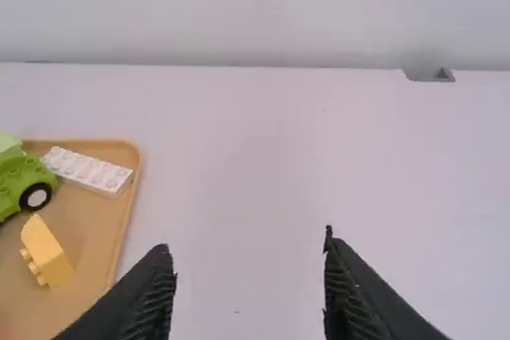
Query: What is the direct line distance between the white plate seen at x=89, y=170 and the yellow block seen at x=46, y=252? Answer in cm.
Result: 10.7
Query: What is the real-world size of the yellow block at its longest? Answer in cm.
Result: 5.5
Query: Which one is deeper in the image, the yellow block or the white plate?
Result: white plate
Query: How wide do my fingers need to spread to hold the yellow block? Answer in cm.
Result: 2.8
